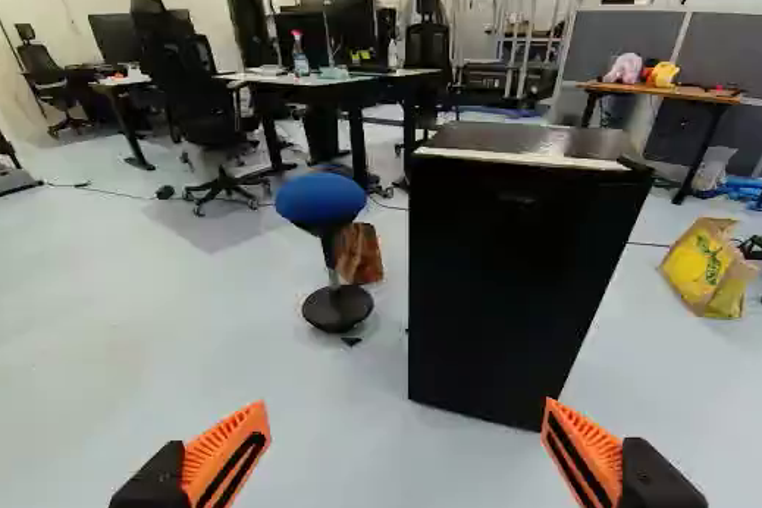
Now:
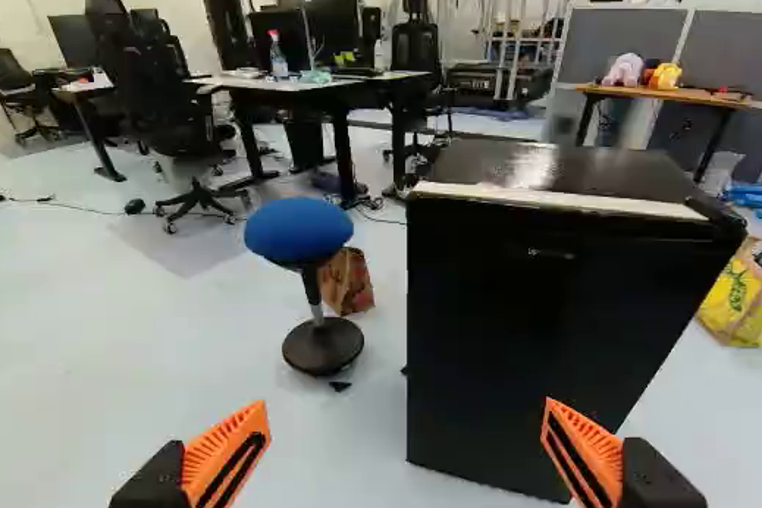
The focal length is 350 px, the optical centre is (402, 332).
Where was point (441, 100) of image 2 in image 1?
[452, 98]
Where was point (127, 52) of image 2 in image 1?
[166, 48]
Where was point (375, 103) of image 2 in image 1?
[388, 98]
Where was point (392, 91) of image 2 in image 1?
[405, 88]
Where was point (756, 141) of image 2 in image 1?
[749, 137]
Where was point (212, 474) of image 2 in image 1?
on the gripper
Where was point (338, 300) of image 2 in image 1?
[350, 271]
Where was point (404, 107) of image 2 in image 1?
[416, 104]
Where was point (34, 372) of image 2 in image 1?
[85, 326]
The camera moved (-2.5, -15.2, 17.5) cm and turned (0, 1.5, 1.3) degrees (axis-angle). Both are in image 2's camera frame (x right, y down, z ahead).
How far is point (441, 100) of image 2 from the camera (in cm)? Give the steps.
Match in image 1: (452, 98)
Lens distortion: small
With the camera's turn undone = (452, 98) rotated by (0, -1.5, -1.3) degrees = (437, 98)
Disparity in x = 437 − 441 = -4 px, too small to triangulate
Estimated depth ≈ 286.8 cm
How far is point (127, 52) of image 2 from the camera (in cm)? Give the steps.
Match in image 1: (166, 48)
Lens distortion: too large to triangulate
Estimated depth ≈ 157.1 cm
